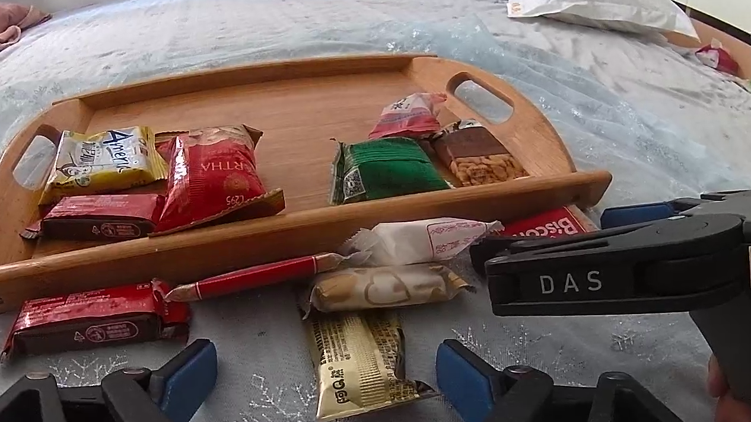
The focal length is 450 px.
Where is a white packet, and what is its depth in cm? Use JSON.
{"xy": [428, 238], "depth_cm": 17.5}
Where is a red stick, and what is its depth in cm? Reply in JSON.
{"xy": [262, 277], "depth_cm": 17.4}
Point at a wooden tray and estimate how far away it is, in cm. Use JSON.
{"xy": [274, 235], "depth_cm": 18.8}
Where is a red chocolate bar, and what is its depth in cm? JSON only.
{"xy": [96, 324], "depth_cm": 15.6}
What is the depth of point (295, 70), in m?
0.389
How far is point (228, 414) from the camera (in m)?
0.141
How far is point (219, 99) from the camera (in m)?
0.354
